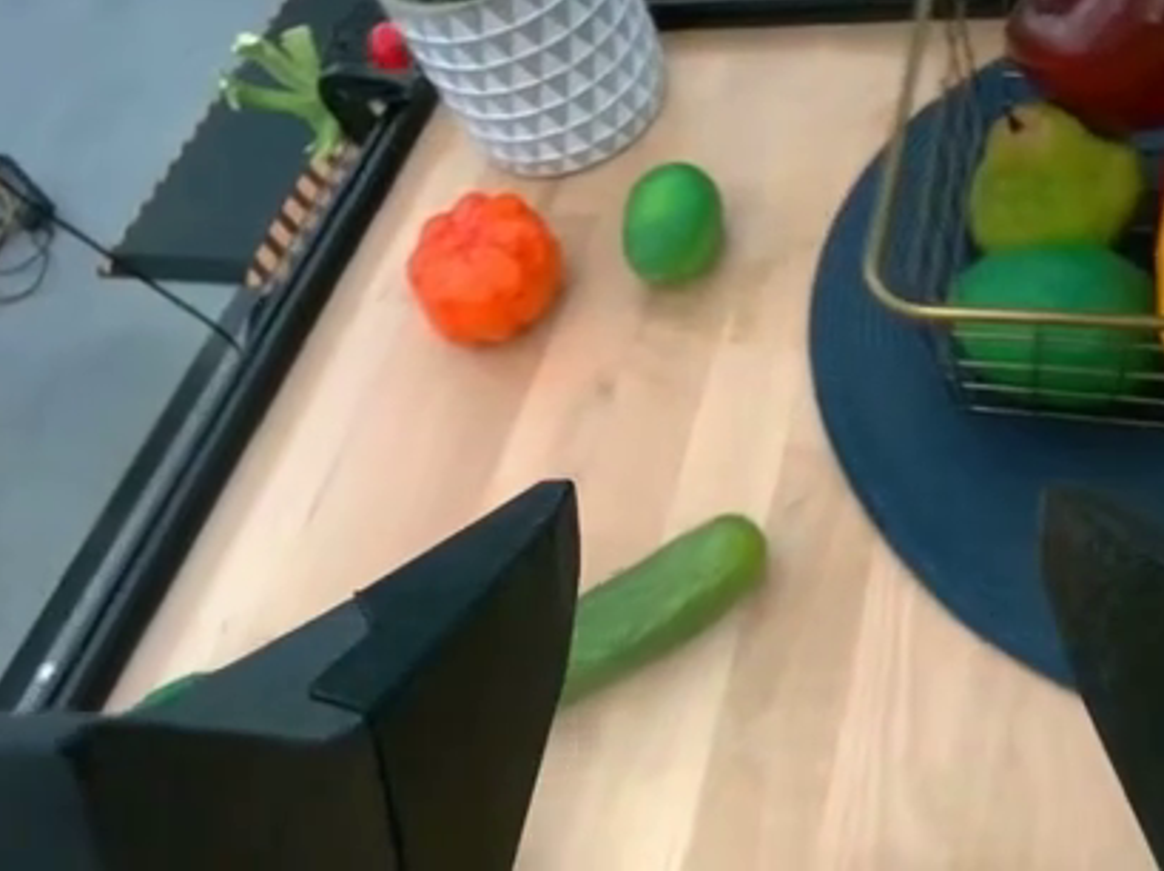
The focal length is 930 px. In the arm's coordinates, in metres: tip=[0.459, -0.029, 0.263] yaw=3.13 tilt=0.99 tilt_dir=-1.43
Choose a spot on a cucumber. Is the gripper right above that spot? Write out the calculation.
Cucumber: pixel (658, 599)
Going straight down, the gripper lands at: (921, 858)
Gap right in the image ≈ -0.089 m
Gap up in the image ≈ 0.088 m
Image right, in the arm's axes = (cos(yaw), sin(yaw)) = (cos(3.13), sin(3.13)) = (-1.000, 0.012)
Image up, in the arm's axes = (-sin(yaw), cos(yaw)) = (-0.012, -1.000)
Move = gap right × image right + gap up × image up = -0.089 × (-1.000, 0.012) + 0.088 × (-0.012, -1.000) = (0.088, -0.089) m
Goal = tip + move = (0.459, -0.029) + (0.088, -0.089) = (0.547, -0.118) m
Distance to move = √(0.088² + (-0.089)²) = 0.125 m
Lined up (within 0.02 m)? 0.125 ≥ 0.02, so no
